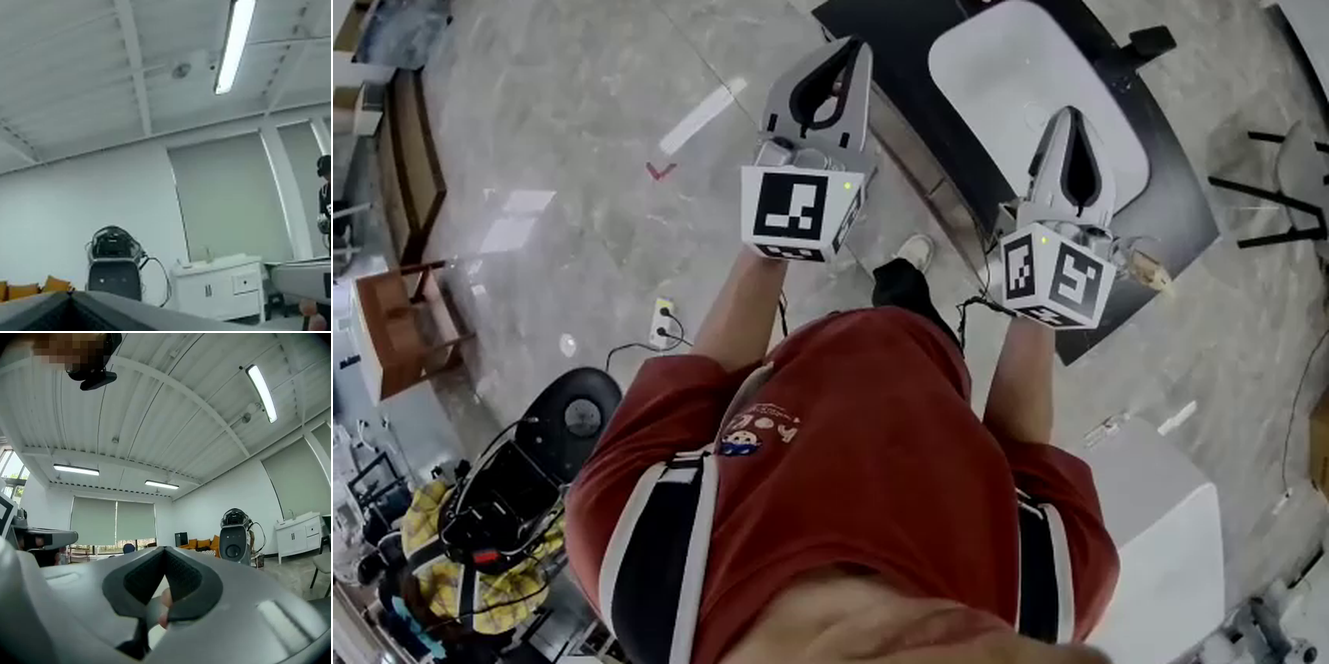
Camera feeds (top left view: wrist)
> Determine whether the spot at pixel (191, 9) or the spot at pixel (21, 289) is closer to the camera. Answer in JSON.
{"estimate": "spot at pixel (191, 9)"}
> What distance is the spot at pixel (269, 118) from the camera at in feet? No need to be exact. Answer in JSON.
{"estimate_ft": 12}
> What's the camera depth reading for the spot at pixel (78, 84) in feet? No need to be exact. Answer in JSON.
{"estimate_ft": 7}
